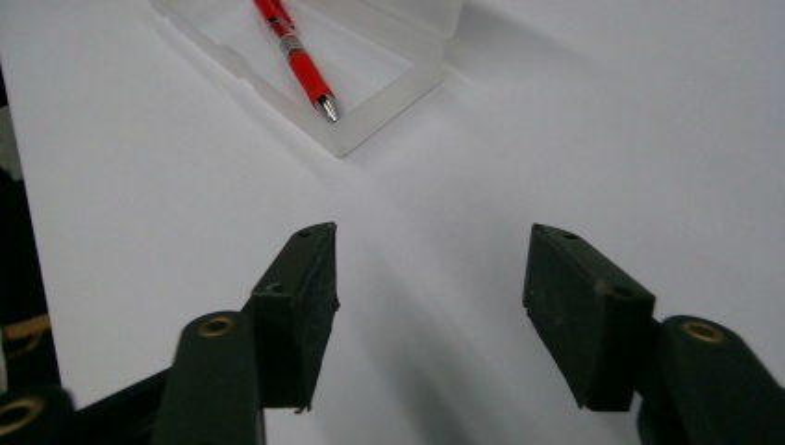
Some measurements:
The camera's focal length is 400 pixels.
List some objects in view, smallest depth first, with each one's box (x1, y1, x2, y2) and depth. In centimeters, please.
red pen: [255, 0, 339, 122], 19.0 cm
clear plastic box: [150, 0, 463, 156], 21.5 cm

